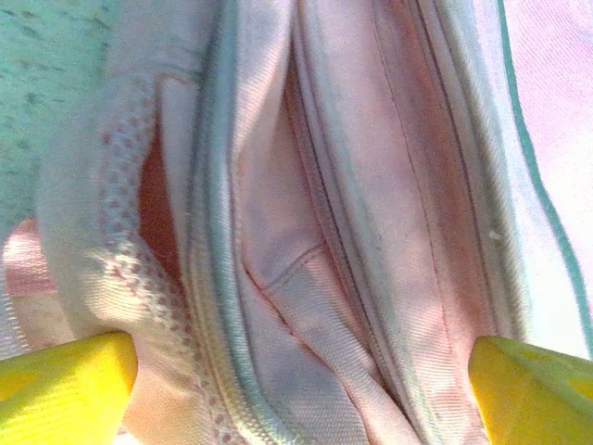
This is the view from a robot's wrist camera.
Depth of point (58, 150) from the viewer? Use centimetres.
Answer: 9.0cm
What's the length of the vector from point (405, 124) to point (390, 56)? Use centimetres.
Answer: 2.3cm
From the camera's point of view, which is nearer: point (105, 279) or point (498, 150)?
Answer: Point (105, 279)
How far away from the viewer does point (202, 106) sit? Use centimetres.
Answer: 9.0cm
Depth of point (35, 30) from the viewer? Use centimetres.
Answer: 10.6cm
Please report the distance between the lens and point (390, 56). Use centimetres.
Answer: 11.7cm
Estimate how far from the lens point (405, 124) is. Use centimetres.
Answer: 11.9cm
